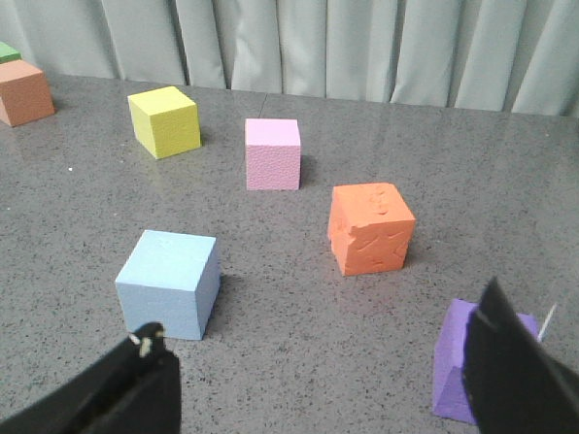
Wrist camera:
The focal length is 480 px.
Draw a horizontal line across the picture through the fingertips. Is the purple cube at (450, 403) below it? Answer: Yes
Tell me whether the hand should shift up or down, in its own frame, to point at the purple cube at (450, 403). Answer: Down
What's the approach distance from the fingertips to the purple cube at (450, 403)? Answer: About 167 mm
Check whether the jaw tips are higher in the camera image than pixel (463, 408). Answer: Yes
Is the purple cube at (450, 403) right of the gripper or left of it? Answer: Right
